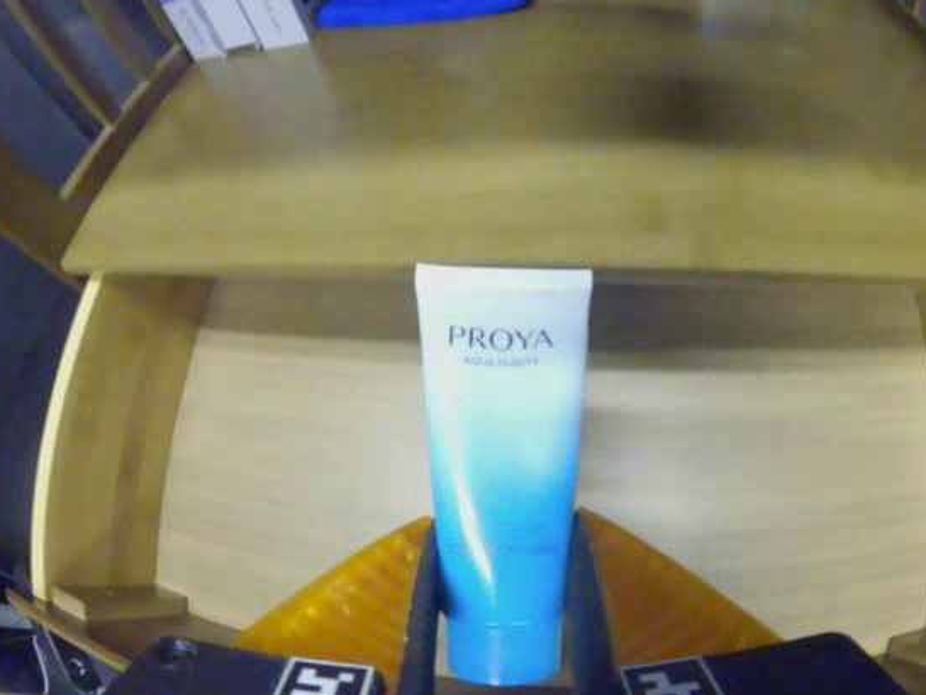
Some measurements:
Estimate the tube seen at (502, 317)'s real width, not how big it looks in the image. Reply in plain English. roughly 0.033 metres
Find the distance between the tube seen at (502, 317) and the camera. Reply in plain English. The camera is 0.114 metres from the tube seen at (502, 317).
